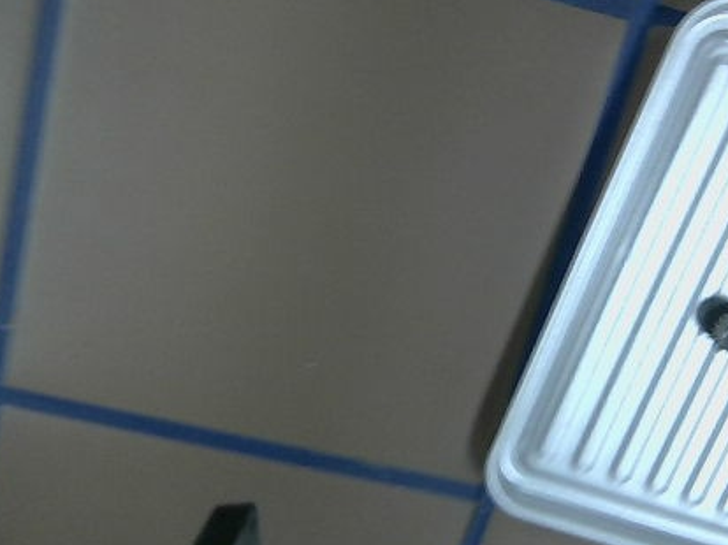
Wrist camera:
Give me the depth of the silvery ridged tray at pixel (614, 507). Measure in centimeters.
Answer: 39.6 centimeters
depth of pixel (301, 392)
Measure in centimeters.
Answer: 37.9 centimeters
What's the camera depth reading for pixel (189, 224), in centimeters?
Answer: 35.7 centimeters
From the camera, how far is pixel (238, 262), in centimeters?
Answer: 36.2 centimeters
